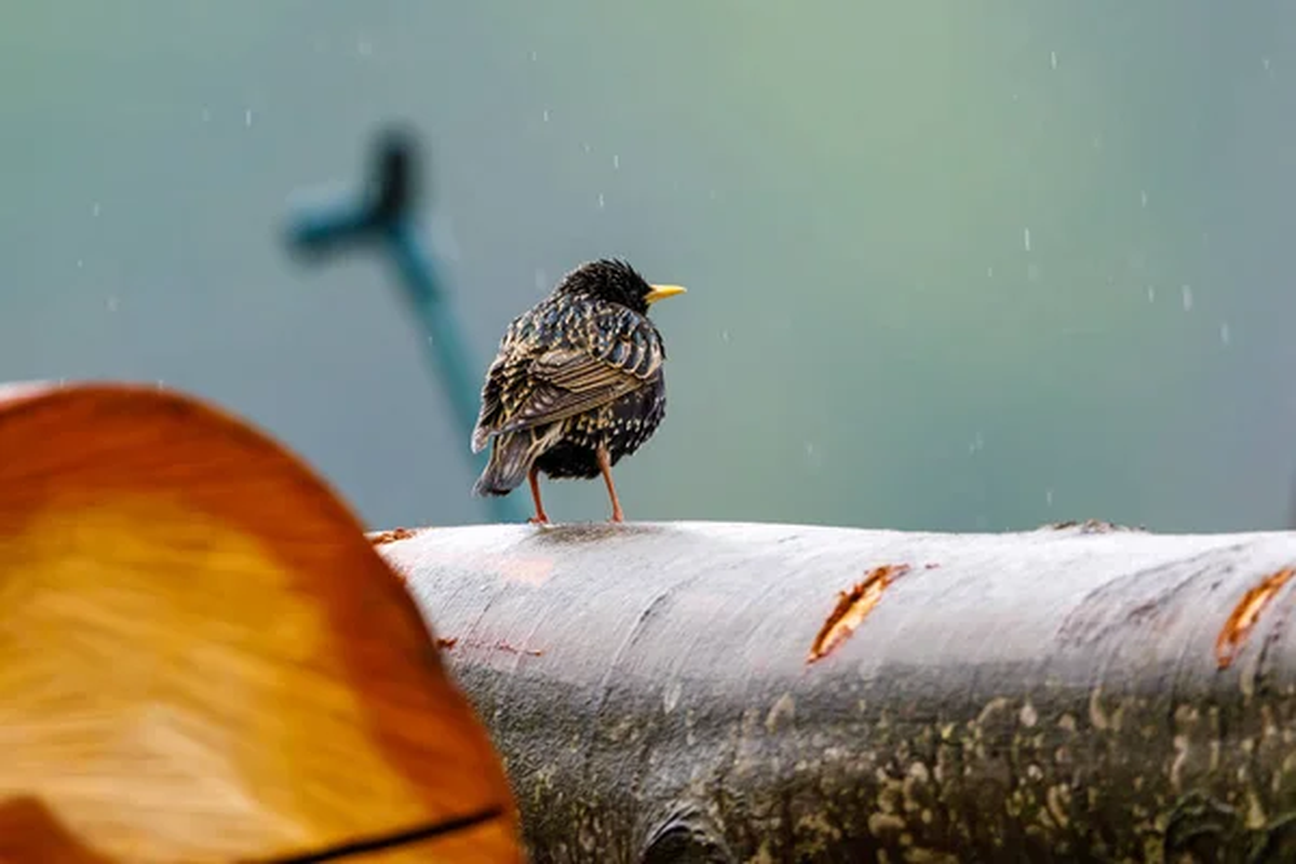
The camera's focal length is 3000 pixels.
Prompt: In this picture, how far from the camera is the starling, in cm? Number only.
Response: 179

